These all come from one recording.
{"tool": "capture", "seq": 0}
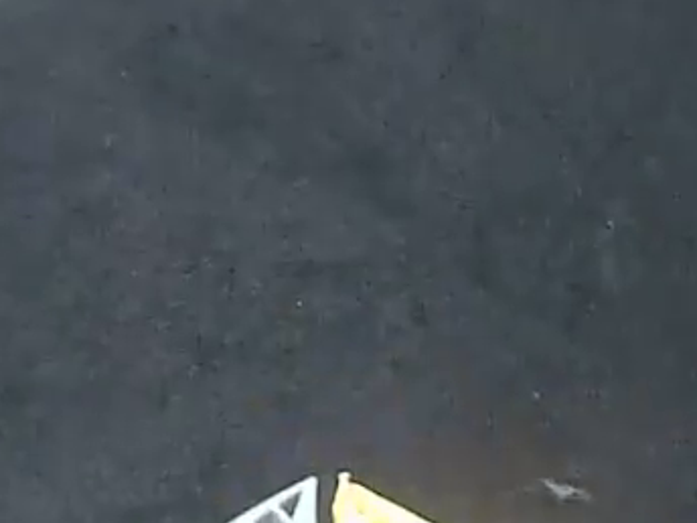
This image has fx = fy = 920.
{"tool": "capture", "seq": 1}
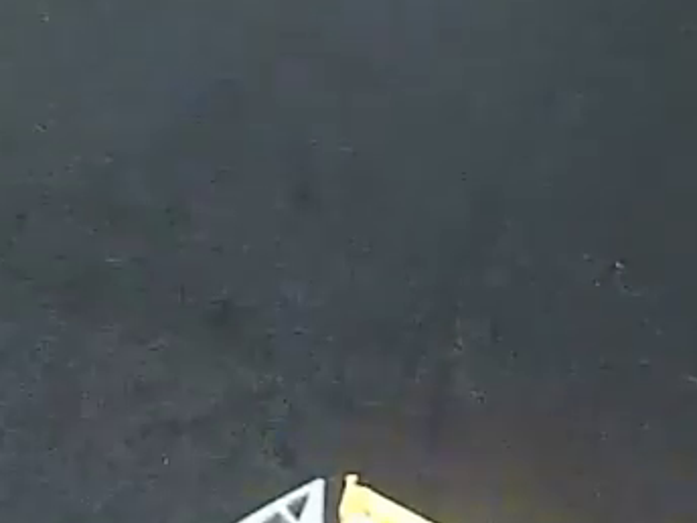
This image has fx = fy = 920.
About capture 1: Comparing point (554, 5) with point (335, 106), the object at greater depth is point (554, 5).
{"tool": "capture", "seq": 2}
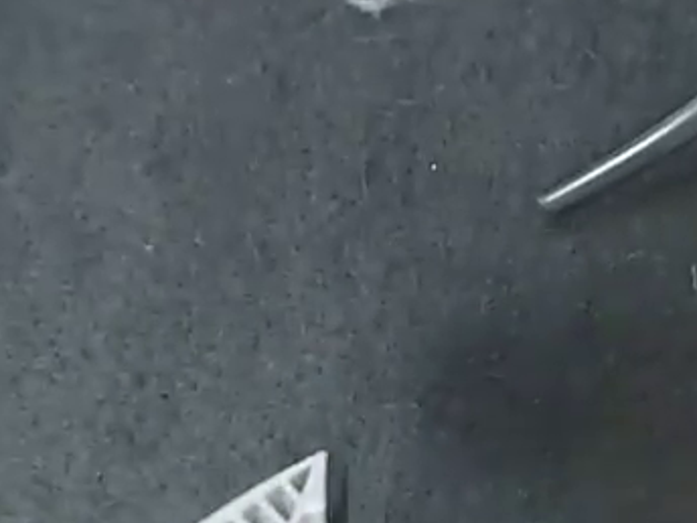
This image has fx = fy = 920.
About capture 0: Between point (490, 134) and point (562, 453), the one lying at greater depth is point (490, 134).
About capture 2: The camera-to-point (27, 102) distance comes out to 15.0 cm.
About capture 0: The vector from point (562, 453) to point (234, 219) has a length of 9.3 cm.
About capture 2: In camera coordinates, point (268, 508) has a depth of 11.3 cm.
